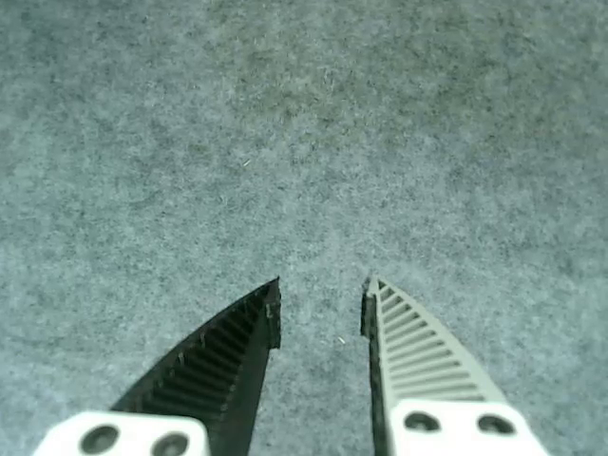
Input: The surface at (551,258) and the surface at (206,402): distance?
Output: 5.1 in.
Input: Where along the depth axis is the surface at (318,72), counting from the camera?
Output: 6.3 in.
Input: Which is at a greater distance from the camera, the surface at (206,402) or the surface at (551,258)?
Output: The surface at (551,258).
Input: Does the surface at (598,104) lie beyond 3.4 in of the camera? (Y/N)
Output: Y.
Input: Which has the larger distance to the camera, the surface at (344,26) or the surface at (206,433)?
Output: The surface at (344,26).
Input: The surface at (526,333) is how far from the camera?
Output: 5.9 in.
